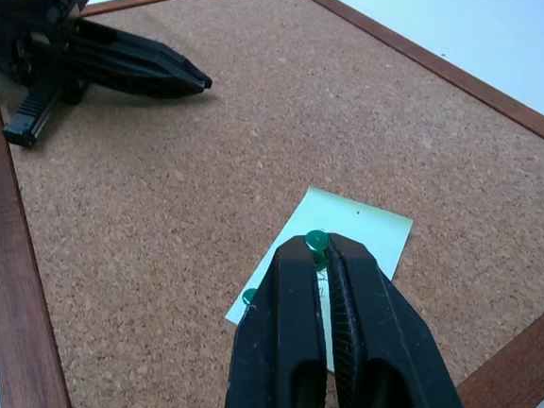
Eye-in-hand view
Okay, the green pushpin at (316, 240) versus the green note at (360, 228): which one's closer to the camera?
The green pushpin
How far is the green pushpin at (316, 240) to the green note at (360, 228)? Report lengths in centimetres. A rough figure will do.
8 cm
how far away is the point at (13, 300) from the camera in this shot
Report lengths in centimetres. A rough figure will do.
14 cm
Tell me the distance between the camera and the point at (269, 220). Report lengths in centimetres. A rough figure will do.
17 cm
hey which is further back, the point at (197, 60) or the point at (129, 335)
The point at (197, 60)
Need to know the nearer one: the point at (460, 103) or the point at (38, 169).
The point at (38, 169)
